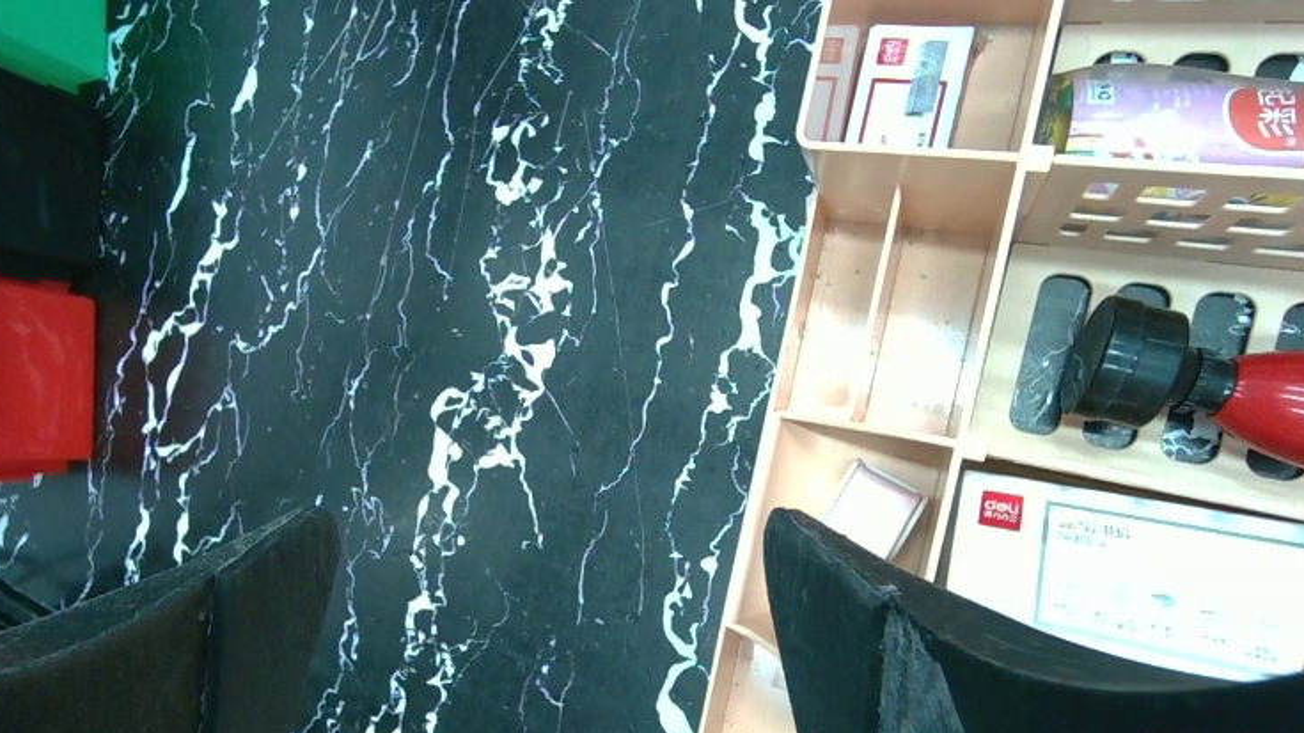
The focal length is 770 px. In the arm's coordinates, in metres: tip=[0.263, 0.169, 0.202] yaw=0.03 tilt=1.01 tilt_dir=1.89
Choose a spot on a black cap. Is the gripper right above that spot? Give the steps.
Black cap: pixel (1134, 362)
Where the gripper would land: (751, 504)
Offset right in the picture ≈ 0.127 m
Offset up in the picture ≈ 0.043 m
Picture right, in the arm's axes = (cos(yaw), sin(yaw)) = (cos(0.03), sin(0.03)) = (1.000, 0.030)
Picture up, in the arm's axes = (-sin(yaw), cos(yaw)) = (-0.030, 1.000)
Move = offset right × picture right + offset up × picture up = 0.127 × (1.000, 0.030) + 0.043 × (-0.030, 1.000) = (0.126, 0.047) m
New position = tip + move = (0.263, 0.169) + (0.126, 0.047) = (0.389, 0.216) m
Distance to move = √(0.126² + 0.047²) = 0.134 m
Lined up (within 0.02 m)? 0.134 ≥ 0.02, so no
